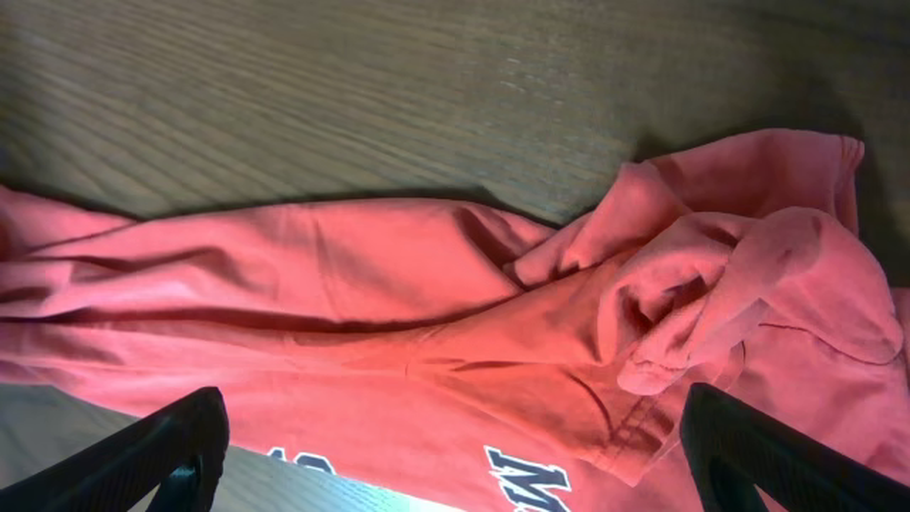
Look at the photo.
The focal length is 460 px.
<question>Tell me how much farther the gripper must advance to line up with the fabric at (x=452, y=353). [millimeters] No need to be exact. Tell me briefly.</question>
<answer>Close to 121 mm.</answer>
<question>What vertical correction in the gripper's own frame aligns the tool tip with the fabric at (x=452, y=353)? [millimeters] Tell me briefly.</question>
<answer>The gripper should go 72 mm down.</answer>
